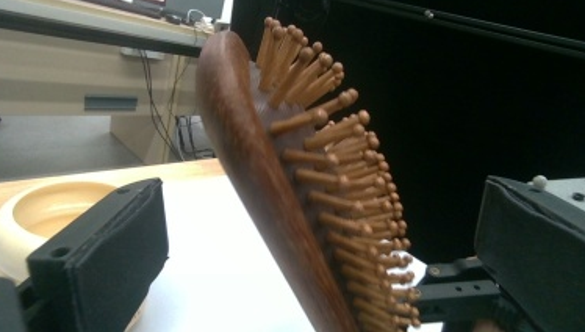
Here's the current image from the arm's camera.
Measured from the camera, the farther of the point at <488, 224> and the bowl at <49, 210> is the bowl at <49, 210>.
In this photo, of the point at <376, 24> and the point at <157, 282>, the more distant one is the point at <376, 24>.
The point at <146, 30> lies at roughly 1333 mm from the camera.
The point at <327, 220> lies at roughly 95 mm from the camera.
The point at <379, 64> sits 1281 mm from the camera.
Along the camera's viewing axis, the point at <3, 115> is 1161 mm out.
